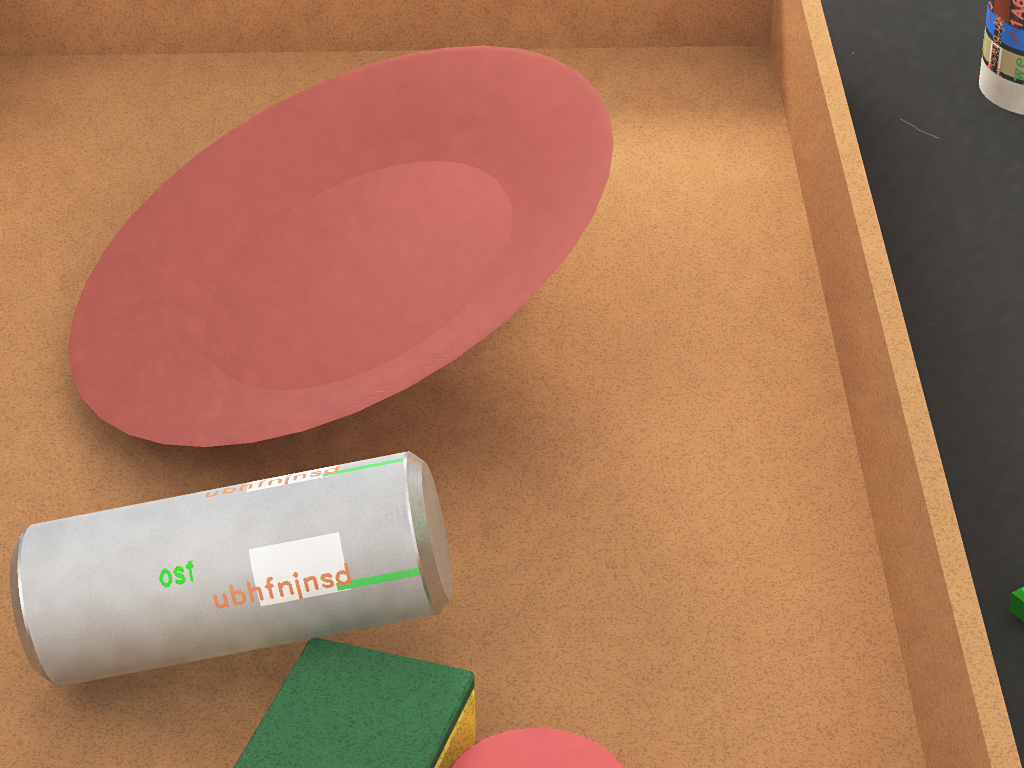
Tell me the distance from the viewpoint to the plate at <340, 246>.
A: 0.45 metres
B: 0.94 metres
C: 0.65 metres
B
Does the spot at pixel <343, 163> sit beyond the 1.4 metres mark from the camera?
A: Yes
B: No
B
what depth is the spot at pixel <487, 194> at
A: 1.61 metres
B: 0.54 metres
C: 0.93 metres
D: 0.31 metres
C
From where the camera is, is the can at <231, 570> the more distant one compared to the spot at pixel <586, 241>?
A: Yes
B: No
B
